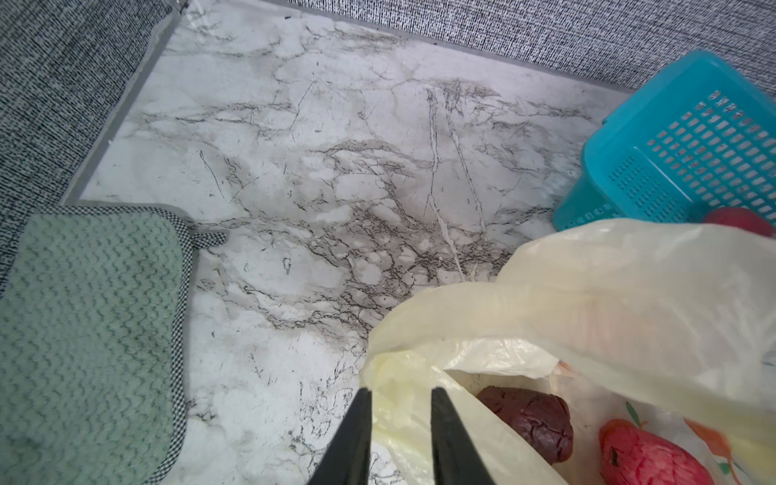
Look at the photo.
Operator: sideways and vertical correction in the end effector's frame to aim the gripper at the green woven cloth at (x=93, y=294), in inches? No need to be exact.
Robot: 10 inches to the left, 2 inches down
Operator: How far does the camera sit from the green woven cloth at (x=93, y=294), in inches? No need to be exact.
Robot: 9 inches
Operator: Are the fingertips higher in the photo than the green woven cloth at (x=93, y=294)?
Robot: no
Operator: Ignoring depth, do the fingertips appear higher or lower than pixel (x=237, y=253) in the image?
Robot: lower
